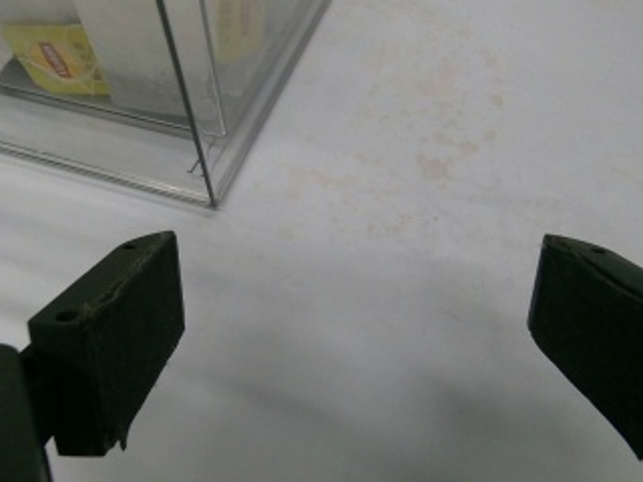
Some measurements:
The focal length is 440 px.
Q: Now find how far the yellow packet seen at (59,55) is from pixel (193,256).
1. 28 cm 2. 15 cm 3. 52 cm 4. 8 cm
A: 4
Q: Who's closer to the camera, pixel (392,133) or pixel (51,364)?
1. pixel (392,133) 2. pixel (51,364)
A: 2
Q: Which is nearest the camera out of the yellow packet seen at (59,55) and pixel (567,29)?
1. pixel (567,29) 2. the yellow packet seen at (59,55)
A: 2
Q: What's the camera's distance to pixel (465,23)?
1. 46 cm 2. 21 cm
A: 2
